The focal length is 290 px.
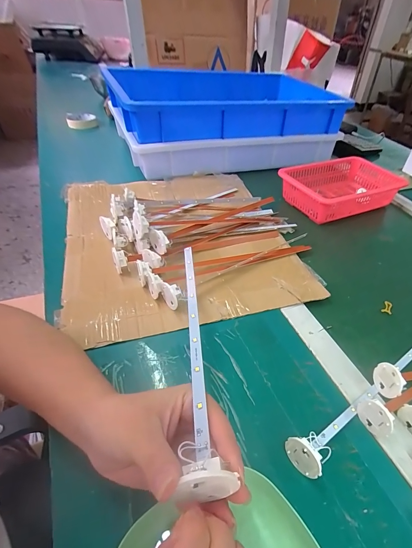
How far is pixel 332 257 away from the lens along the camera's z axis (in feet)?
1.676

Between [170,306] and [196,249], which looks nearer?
[170,306]

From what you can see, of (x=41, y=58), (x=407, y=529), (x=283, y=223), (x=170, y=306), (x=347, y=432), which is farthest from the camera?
(x=41, y=58)

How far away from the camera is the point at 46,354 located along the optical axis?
288 mm

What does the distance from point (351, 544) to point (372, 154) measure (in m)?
1.017

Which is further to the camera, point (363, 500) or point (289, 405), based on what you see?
point (289, 405)

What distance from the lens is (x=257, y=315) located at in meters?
0.391

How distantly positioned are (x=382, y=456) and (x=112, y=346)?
1.071 ft

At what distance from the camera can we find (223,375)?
32.0cm

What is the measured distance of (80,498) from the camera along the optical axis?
0.232 m

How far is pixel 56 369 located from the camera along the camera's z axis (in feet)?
0.878

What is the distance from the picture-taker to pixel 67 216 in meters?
0.609

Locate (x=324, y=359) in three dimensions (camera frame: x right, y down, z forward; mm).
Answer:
(149, 109, 331)

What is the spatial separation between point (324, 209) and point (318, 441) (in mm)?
451

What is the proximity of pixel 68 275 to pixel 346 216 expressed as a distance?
55.3 cm

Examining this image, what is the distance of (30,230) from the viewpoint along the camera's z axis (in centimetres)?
223.2

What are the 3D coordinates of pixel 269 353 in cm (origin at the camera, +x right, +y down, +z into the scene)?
(8.1, 10.2, 34.2)

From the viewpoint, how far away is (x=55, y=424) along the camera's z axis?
23.6 cm

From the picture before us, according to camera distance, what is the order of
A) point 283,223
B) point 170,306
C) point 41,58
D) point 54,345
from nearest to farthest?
point 54,345 → point 170,306 → point 283,223 → point 41,58

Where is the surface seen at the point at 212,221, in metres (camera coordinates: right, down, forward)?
(0.014, -0.085, 0.528)

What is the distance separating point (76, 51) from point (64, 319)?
2555 mm

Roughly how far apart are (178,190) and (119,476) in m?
0.602
